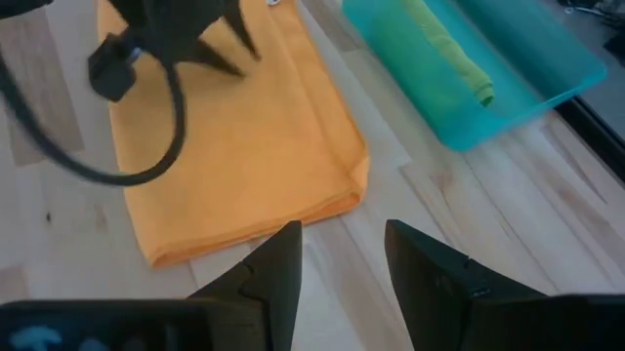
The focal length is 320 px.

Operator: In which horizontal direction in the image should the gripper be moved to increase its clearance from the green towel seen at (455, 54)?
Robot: left
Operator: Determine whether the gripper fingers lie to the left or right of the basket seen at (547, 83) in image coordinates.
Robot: left
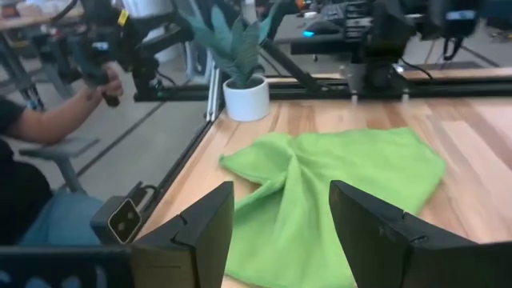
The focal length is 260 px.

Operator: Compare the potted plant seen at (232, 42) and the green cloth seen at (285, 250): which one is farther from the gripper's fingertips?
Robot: potted plant
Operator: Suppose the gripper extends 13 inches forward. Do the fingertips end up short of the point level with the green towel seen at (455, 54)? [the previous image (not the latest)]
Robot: nope
